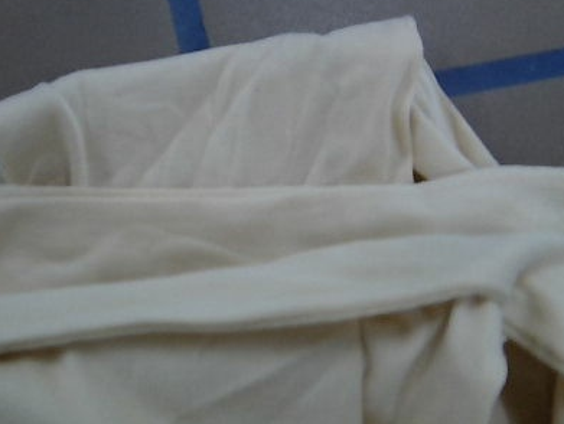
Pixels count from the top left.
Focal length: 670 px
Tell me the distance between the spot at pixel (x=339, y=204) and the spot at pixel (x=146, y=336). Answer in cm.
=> The distance is about 6.4 centimetres.
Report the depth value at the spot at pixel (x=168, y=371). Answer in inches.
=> Its depth is about 6.5 inches.
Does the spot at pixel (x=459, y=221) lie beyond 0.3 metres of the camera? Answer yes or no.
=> No
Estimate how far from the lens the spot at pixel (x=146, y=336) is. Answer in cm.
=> Approximately 16.5 centimetres.
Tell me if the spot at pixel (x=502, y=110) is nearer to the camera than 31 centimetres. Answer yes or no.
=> Yes
